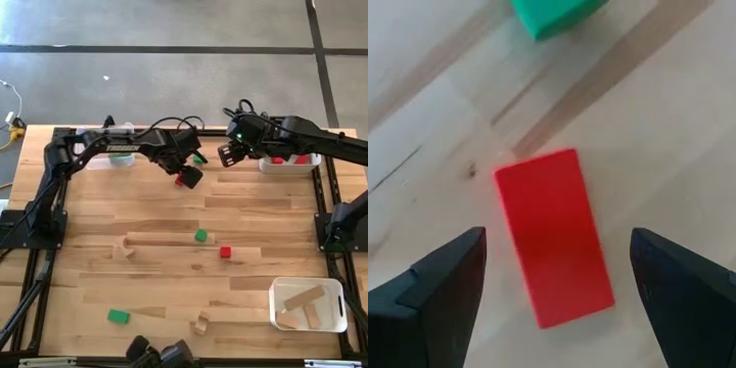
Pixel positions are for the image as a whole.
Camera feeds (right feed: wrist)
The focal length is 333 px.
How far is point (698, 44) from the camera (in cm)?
13.0
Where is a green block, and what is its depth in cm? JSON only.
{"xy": [552, 15], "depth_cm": 10.4}
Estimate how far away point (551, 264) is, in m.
0.120
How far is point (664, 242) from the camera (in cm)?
9.5
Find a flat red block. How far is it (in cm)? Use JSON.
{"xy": [554, 237], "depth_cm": 11.9}
